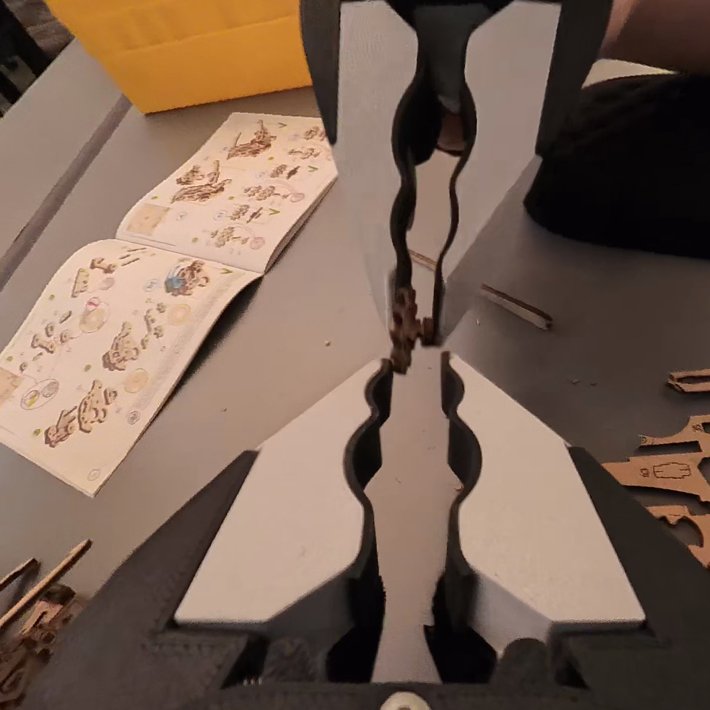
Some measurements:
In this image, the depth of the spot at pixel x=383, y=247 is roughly 15.0 cm.
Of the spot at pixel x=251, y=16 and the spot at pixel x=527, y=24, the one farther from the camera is the spot at pixel x=251, y=16.
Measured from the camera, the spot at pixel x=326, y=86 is 15.4 cm away.
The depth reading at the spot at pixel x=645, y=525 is 6.8 cm.
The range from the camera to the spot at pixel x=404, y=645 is 15.6 cm.
